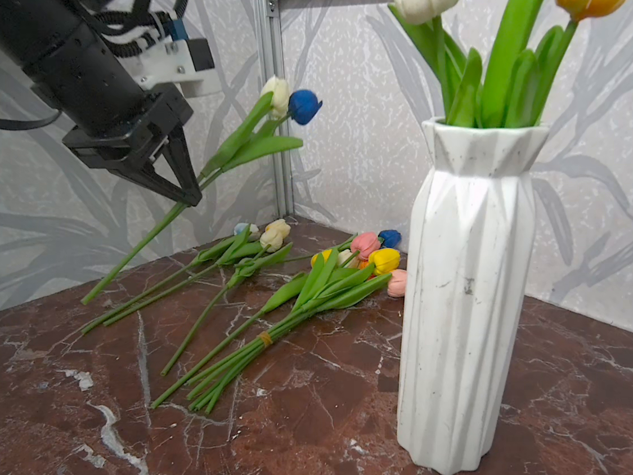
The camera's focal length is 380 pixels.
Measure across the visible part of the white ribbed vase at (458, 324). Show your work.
Real span ≈ 23.5 cm
Endpoints: (439, 472), (485, 129)
Apparent span = √((485 - 439)² + (472 - 129)²) = 346 px
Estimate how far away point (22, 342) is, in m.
0.442
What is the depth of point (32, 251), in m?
0.572
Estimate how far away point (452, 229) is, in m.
0.219
